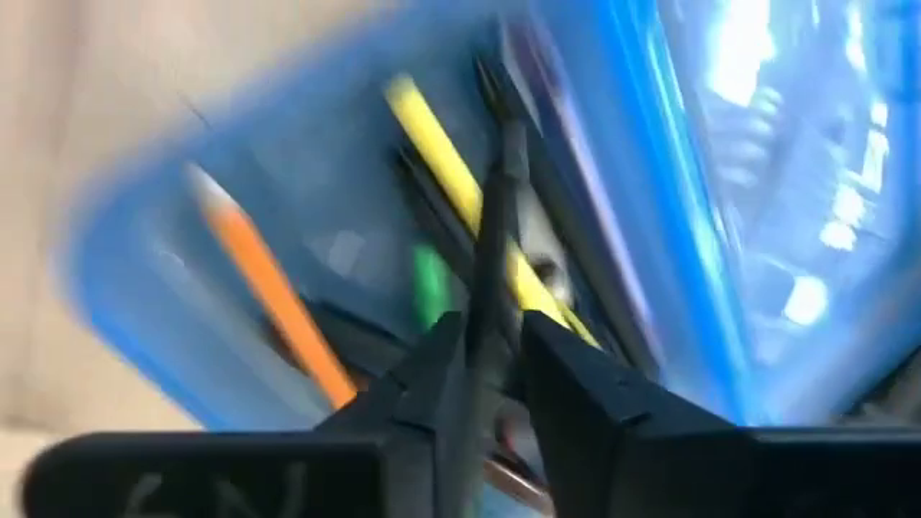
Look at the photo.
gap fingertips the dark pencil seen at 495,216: 4.2 centimeters
